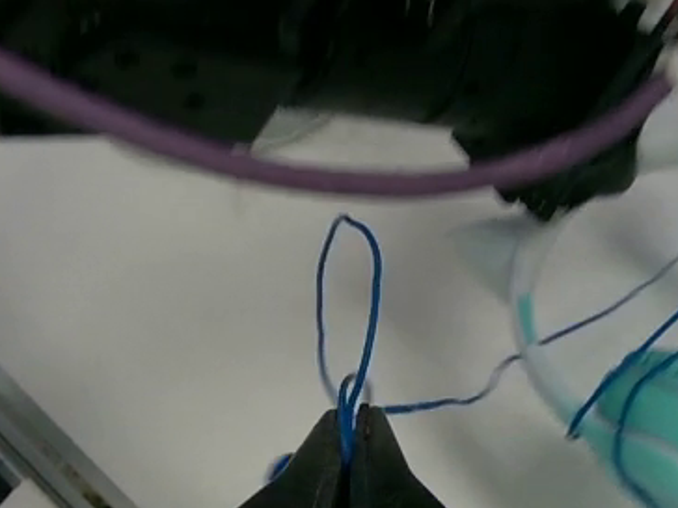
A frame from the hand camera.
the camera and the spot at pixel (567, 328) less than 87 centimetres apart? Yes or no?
yes
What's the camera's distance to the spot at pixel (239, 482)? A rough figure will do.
46 centimetres
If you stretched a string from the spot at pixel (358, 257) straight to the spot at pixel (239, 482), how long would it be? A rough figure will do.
16 centimetres
